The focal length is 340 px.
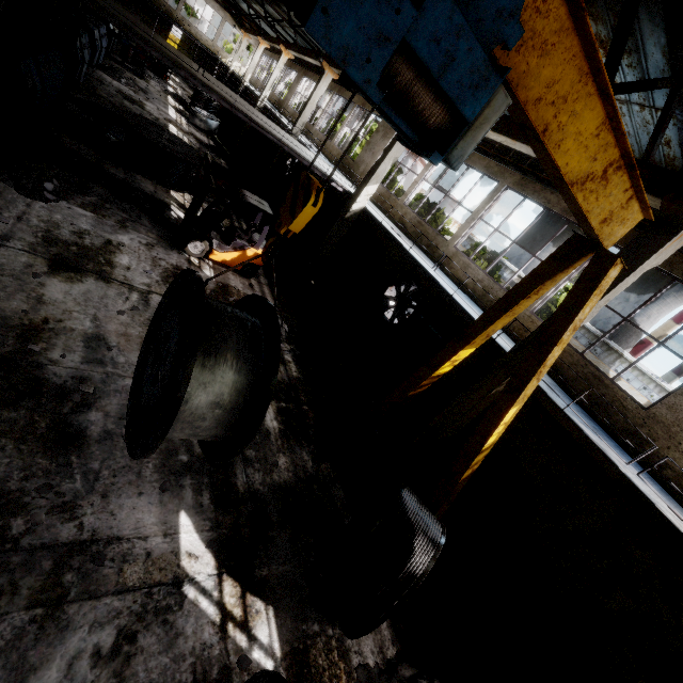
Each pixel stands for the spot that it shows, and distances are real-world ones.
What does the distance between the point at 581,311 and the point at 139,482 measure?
23.0ft

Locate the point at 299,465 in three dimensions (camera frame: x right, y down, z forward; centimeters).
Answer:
(-87, 257, 705)

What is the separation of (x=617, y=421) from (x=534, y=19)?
8.52 m

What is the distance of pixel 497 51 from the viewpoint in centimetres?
284

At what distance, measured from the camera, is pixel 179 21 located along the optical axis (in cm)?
3762

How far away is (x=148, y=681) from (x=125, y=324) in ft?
18.7

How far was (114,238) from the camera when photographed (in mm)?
8891

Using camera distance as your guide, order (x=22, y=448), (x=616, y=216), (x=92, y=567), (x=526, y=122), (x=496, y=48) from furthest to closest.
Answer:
(x=616, y=216) > (x=22, y=448) > (x=92, y=567) > (x=526, y=122) > (x=496, y=48)

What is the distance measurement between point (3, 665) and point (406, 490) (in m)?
4.63

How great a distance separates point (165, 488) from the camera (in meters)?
5.09

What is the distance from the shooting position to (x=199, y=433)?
141 inches

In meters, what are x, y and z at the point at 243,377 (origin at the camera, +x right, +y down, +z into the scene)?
(-1.01, 0.37, 3.52)

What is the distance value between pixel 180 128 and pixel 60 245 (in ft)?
61.0

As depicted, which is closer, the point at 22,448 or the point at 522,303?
the point at 22,448

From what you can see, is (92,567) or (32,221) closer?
(92,567)

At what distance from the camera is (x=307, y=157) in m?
13.8

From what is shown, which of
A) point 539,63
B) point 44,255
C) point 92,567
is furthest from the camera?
point 44,255

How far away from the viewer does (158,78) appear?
29.7 meters

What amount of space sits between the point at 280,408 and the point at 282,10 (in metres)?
29.8

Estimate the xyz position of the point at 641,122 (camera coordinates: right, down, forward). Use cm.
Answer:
(681, -497, 774)

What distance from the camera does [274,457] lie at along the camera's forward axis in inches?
269

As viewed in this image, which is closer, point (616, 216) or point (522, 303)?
point (616, 216)

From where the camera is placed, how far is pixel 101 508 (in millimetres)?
4445
